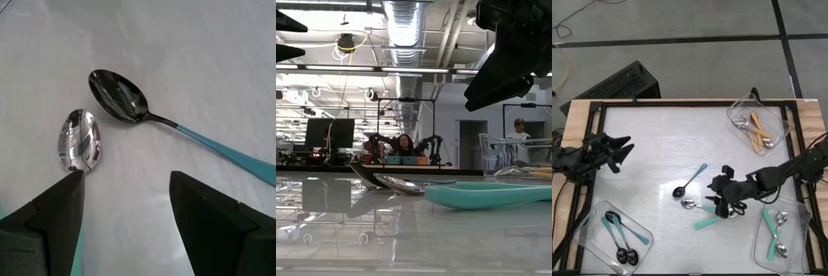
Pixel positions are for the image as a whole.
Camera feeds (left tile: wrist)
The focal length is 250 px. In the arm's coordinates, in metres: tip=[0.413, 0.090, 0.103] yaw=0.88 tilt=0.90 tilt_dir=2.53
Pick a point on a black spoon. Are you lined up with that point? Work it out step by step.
Black spoon: pixel (192, 138)
Going straight down, the gripper lands at: (129, 229)
Offset right in the image ≈ 0.063 m
Offset up in the image ≈ 0.079 m
Image right, in the arm's axes = (cos(yaw), sin(yaw)) = (cos(0.88), sin(0.88)) = (0.637, 0.771)
Image up, in the arm's axes = (-sin(yaw), cos(yaw)) = (-0.771, 0.637)
Move = offset right × image right + offset up × image up = 0.063 × (0.637, 0.771) + 0.079 × (-0.771, 0.637) = (-0.021, 0.099) m
Target = tip + move = (0.413, 0.090) + (-0.021, 0.099) = (0.392, 0.189) m
Length of the move = √((-0.021)² + 0.099²) = 0.101 m
Lined up (within 0.02 m)? 0.101 ≥ 0.02, so no
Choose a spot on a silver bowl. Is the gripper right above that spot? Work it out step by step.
Silver bowl: pixel (79, 143)
Going straight down, the gripper lands at: (129, 229)
Offset right in the image ≈ -0.038 m
Offset up in the image ≈ 0.063 m
Image right, in the arm's axes = (cos(yaw), sin(yaw)) = (cos(0.88), sin(0.88)) = (0.637, 0.771)
Image up, in the arm's axes = (-sin(yaw), cos(yaw)) = (-0.771, 0.637)
Move = offset right × image right + offset up × image up = -0.038 × (0.637, 0.771) + 0.063 × (-0.771, 0.637) = (-0.073, 0.011) m
Target = tip + move = (0.413, 0.090) + (-0.073, 0.011) = (0.340, 0.101) m
Length of the move = √((-0.073)² + 0.011²) = 0.074 m
Lined up (within 0.02 m)? 0.074 ≥ 0.02, so no
